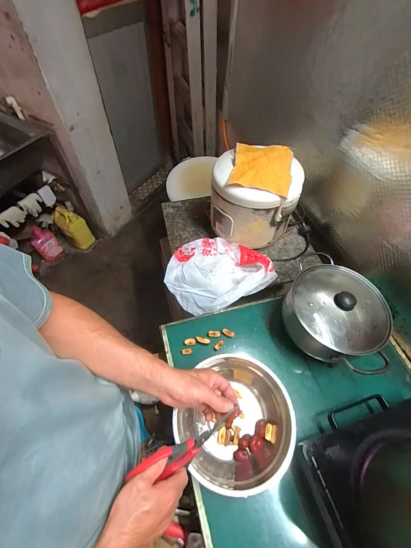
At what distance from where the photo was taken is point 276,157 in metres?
0.675

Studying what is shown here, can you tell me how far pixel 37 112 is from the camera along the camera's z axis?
4.033 ft

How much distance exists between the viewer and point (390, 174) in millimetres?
585

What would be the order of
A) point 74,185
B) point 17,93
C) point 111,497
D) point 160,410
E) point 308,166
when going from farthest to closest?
point 74,185
point 17,93
point 308,166
point 160,410
point 111,497

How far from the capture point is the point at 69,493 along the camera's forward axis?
25.9 centimetres

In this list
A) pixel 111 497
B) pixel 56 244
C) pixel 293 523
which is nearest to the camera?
pixel 111 497

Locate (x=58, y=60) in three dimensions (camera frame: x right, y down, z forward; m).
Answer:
(-0.612, -0.890, 1.023)

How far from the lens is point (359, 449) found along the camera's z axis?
0.453 metres

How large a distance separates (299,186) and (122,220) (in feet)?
4.963

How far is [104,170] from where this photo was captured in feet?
5.033

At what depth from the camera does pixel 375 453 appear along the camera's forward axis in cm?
44.0

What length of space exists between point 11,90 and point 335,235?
1.614 metres

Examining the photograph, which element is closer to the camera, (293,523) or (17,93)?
(293,523)

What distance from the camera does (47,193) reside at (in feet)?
5.109

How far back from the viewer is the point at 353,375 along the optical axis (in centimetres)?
61.2

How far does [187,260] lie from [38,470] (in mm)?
605

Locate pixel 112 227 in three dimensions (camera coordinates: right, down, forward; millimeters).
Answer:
(-717, -358, 1882)

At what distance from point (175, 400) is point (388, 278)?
0.629 m

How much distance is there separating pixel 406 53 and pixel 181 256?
69.9 cm

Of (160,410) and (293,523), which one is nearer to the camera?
(293,523)

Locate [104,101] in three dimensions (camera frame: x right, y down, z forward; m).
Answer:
(-0.583, -1.001, 1.421)

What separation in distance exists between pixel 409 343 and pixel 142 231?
1852mm

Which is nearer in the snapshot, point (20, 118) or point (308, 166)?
point (308, 166)
